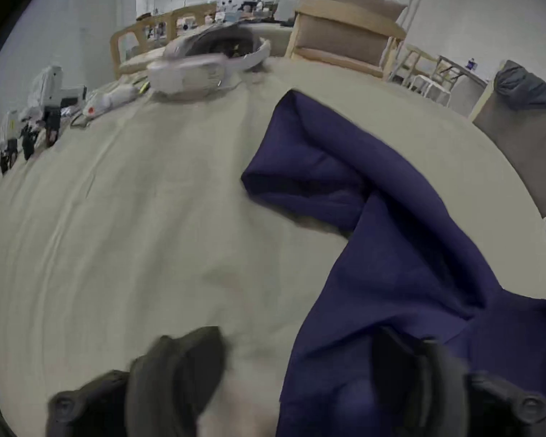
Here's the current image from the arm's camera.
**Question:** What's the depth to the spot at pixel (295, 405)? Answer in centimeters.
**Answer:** about 7.2 centimeters

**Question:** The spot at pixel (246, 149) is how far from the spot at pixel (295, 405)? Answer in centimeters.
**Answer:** about 20.6 centimeters

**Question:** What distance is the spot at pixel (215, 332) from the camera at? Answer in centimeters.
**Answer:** about 9.0 centimeters

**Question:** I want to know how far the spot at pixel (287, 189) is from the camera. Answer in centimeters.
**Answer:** about 15.0 centimeters

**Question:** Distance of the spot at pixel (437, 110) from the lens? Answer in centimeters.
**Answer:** about 44.2 centimeters

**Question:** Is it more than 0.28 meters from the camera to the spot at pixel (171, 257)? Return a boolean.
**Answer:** false

